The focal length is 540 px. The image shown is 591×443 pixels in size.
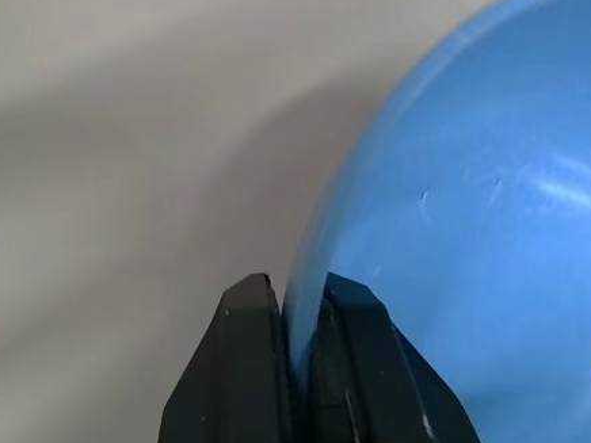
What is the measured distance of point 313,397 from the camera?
0.222 ft

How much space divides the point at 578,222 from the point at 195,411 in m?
0.116

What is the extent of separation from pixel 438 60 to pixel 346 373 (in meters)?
0.043

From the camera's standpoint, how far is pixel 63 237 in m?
0.127

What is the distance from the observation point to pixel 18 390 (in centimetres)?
11.2

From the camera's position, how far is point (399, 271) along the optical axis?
12.0 cm

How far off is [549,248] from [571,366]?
32 millimetres

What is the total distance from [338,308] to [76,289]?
0.077m

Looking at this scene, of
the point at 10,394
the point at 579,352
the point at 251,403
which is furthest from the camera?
the point at 579,352

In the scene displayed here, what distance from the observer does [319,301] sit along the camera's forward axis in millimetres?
74

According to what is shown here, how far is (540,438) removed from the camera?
0.138 meters

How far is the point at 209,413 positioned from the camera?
63 mm

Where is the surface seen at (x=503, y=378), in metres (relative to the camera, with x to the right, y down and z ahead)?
(0.050, 0.038, 0.136)

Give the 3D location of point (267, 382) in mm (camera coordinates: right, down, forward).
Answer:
(-3, 20, 65)

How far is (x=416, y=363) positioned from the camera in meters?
0.072

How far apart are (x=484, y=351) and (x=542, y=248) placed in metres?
0.029

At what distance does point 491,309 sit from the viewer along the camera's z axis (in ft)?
0.438

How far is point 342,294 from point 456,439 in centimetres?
2.3

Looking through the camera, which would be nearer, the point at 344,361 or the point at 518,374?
the point at 344,361

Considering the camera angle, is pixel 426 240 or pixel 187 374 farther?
pixel 426 240

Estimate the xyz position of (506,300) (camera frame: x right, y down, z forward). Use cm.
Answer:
(5.0, 1.9, 13.5)

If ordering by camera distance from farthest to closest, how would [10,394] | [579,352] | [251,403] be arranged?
1. [579,352]
2. [10,394]
3. [251,403]

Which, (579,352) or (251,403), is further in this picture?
(579,352)
